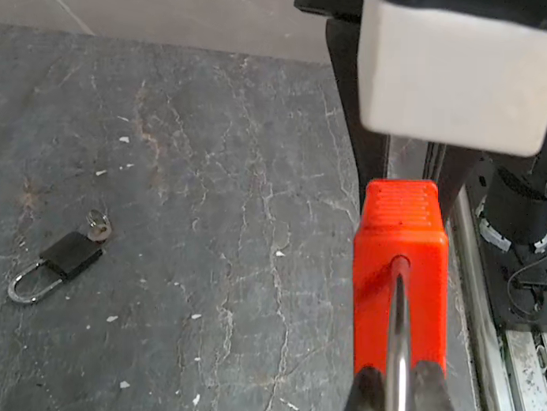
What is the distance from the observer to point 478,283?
442mm

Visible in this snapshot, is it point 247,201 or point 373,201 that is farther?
point 247,201

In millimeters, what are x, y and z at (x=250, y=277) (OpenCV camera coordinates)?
(-13, 50, 457)

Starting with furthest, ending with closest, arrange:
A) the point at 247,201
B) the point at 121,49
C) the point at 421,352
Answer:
the point at 121,49 > the point at 247,201 > the point at 421,352

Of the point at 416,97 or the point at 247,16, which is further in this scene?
the point at 247,16

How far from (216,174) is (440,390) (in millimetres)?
462

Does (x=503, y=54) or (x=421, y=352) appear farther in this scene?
(x=421, y=352)

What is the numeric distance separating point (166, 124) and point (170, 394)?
0.280 meters

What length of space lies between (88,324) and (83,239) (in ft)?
0.226

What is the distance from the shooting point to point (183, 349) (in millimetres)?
416

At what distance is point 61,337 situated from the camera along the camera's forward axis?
42.7 centimetres

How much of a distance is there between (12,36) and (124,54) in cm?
13.2

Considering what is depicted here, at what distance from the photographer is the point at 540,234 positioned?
1.422 feet

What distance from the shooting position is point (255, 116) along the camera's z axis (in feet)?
1.979

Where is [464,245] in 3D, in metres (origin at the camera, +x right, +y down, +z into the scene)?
(0.174, 0.034, 0.469)

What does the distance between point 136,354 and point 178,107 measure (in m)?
0.277

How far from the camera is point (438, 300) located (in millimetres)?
114

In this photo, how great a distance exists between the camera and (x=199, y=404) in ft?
1.276

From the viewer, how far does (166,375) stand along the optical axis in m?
0.404

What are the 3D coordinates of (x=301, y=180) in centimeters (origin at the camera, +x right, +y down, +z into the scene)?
(3.1, -2.5, 53.4)

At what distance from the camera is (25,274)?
46.0 centimetres

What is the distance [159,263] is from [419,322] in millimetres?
372

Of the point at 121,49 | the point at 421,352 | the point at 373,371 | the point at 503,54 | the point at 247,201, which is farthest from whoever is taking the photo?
the point at 121,49
